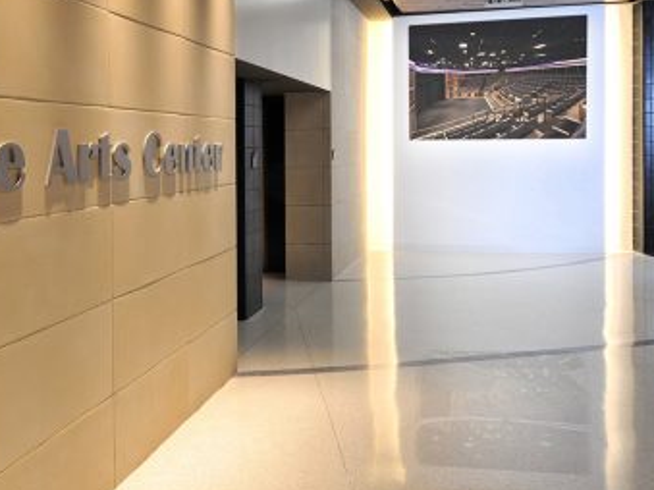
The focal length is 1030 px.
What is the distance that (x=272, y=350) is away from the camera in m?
9.56

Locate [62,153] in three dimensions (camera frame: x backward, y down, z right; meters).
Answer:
(-4.73, -0.43, -1.24)

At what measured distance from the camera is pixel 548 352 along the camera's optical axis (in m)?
9.74

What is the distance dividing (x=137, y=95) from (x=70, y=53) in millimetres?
1058

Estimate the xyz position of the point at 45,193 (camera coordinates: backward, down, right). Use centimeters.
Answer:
(-459, -23, -128)

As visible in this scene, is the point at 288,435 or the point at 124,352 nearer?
the point at 124,352

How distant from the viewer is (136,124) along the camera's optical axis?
230 inches

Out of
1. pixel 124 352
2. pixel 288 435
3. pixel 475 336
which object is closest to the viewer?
pixel 124 352

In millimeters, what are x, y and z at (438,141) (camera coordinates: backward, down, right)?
(-19170, -1918, 2038)

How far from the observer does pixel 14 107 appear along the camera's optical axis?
4220mm

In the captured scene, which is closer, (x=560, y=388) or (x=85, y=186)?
(x=85, y=186)

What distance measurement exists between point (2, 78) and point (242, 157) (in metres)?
6.57

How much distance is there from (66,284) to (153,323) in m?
1.42

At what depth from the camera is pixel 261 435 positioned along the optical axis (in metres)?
6.72

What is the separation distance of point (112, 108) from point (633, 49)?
581 inches

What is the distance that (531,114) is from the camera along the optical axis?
61.8ft

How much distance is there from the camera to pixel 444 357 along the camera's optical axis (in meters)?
9.38

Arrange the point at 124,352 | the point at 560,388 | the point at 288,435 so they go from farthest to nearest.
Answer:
the point at 560,388
the point at 288,435
the point at 124,352

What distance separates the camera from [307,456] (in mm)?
6294

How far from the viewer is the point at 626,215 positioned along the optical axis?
18761 mm

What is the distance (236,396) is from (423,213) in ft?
39.3

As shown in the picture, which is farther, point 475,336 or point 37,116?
point 475,336

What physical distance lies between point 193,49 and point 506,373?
3.80 meters
